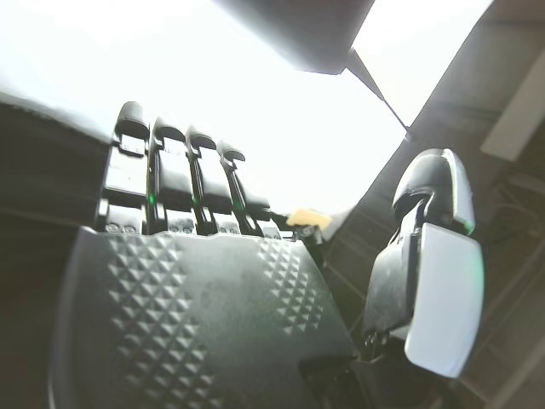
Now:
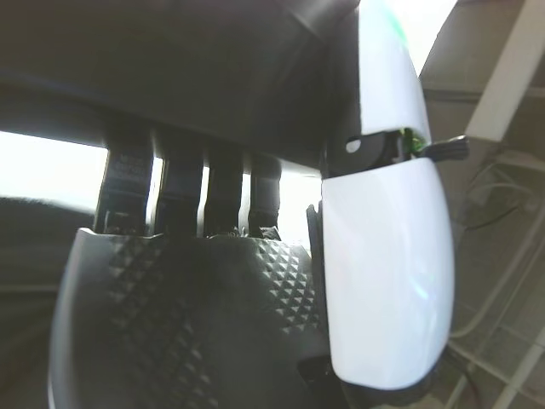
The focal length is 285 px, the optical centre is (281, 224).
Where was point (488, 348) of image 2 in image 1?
[472, 367]
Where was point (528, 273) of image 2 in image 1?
[523, 297]
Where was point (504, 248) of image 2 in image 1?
[502, 270]
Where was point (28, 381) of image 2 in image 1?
[16, 303]
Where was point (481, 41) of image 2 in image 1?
[509, 61]
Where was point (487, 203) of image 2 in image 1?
[492, 223]
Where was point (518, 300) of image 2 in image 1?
[509, 323]
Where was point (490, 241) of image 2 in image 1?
[490, 261]
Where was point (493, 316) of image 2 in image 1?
[482, 336]
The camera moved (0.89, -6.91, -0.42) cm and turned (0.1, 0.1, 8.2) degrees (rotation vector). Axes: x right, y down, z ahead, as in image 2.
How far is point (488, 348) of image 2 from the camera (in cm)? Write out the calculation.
Same point in image 1: (472, 367)
Lens distortion: too large to triangulate
Estimated depth ≈ 188.3 cm
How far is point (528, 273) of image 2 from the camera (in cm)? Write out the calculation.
Same point in image 1: (523, 297)
Lens distortion: too large to triangulate
Estimated depth ≈ 182.4 cm
